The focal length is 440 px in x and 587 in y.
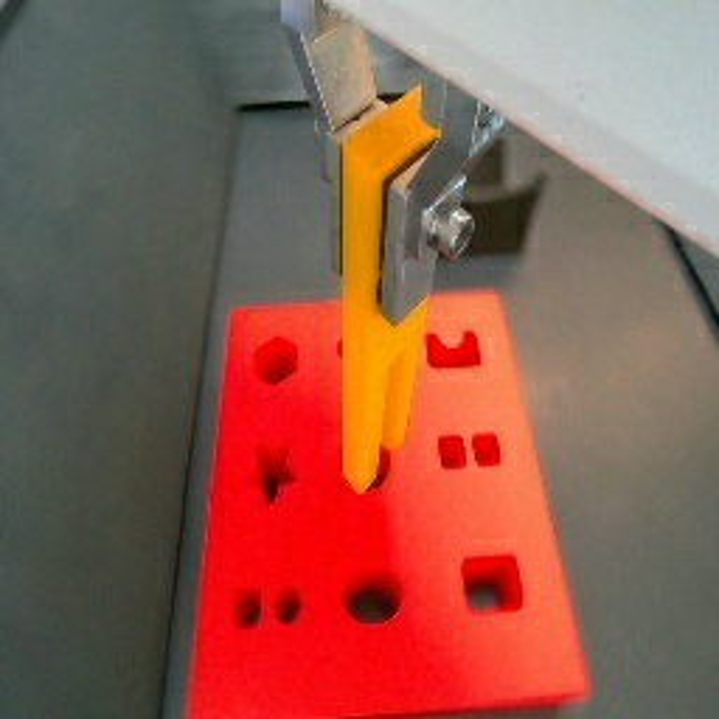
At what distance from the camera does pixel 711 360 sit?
404mm

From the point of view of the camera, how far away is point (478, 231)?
445 mm

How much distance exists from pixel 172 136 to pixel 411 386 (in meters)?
0.39

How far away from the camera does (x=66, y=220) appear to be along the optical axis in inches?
13.53

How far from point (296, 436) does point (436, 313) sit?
0.14m

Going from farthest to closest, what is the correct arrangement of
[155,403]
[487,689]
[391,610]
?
[155,403], [391,610], [487,689]

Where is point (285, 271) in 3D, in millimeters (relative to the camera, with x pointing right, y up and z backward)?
(-69, 72, -462)

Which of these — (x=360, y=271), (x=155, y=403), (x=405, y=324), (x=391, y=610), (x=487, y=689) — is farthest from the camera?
(x=155, y=403)

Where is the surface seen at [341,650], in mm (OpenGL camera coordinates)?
(-6, -128, -259)

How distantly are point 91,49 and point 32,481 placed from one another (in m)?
0.32

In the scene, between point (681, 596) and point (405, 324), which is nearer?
point (405, 324)

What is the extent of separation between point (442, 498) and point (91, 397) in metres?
0.26

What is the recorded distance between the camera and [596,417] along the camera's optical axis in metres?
0.38

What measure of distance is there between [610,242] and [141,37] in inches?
21.16

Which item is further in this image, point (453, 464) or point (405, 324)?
point (453, 464)

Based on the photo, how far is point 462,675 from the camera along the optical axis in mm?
252

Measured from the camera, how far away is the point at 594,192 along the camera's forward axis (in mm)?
510

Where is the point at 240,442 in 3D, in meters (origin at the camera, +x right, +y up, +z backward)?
(-0.081, -0.044, -0.320)

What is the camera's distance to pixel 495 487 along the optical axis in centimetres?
30.1

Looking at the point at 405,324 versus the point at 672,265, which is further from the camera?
the point at 672,265

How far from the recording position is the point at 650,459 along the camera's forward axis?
14.28 inches

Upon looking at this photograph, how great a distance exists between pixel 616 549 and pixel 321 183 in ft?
1.33

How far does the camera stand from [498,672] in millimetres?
252
